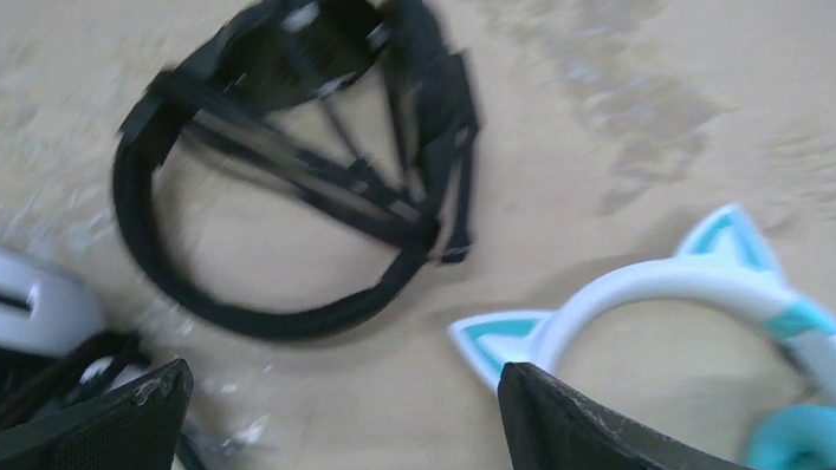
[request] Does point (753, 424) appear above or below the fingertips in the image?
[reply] In the image, point (753, 424) is below the fingertips.
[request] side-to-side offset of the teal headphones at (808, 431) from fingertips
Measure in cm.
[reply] It comes to 19.9cm to the right.
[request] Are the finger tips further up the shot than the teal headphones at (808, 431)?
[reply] Yes.
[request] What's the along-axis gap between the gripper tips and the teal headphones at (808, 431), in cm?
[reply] 2.3cm.
